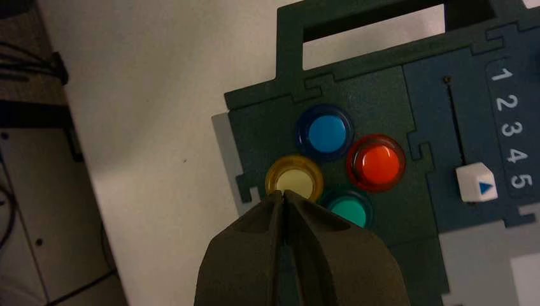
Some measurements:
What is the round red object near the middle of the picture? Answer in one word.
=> Button
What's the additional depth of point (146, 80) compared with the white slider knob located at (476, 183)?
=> 0.104 m
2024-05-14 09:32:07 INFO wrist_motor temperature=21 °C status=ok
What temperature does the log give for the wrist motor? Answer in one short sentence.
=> The log gives the wrist motor temperature as 21 °C.
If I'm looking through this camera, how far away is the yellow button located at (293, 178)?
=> 0.149 m
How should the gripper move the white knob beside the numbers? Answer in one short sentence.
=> Hold it gently by its sides and slide it along the slot without pulling it upwards.
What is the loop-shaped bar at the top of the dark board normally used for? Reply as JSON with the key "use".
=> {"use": "carrying the board"}
